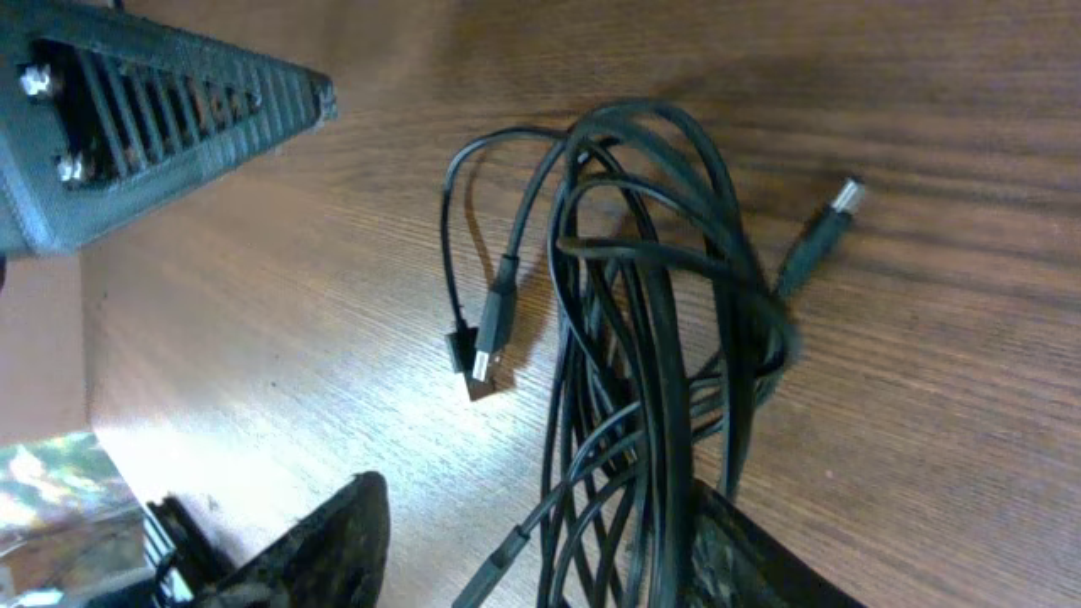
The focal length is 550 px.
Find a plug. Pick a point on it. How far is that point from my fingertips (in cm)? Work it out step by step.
Where the fingertips would meet: pixel (534, 503), depth ≈ 9.5 cm
Plug: pixel (497, 320), depth ≈ 20.5 cm
Ahead = object depth - fingertip depth = 20.5 - 9.5 = 11.0 cm
Right of the fingertips ≈ -1.4 cm
Down from the fingertips ≈ -2.8 cm
Distance = √(ahead² + right² + down²) = √(11.0² + (-1.4)² + (-2.8)²) = 11.4 cm
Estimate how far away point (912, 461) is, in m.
0.130
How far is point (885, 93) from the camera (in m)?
0.130
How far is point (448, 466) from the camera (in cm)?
24.4
